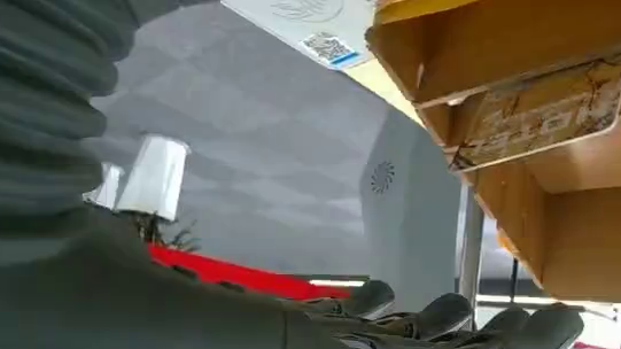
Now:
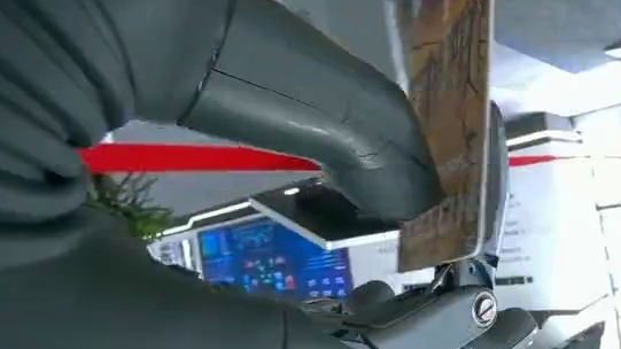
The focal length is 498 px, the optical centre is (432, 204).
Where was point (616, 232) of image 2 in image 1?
out of view
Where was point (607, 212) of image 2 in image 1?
out of view
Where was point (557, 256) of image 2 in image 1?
out of view
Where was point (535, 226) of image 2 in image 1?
out of view
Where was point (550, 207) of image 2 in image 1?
out of view
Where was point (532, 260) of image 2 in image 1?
out of view
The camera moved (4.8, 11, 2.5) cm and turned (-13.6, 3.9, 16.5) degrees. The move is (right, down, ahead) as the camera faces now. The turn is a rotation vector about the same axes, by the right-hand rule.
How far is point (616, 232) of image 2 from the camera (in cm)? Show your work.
Match in image 1: out of view, so can't triangulate
Depth ≈ 565.8 cm
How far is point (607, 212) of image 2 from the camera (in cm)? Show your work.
Match in image 1: out of view, so can't triangulate
Depth ≈ 570.4 cm
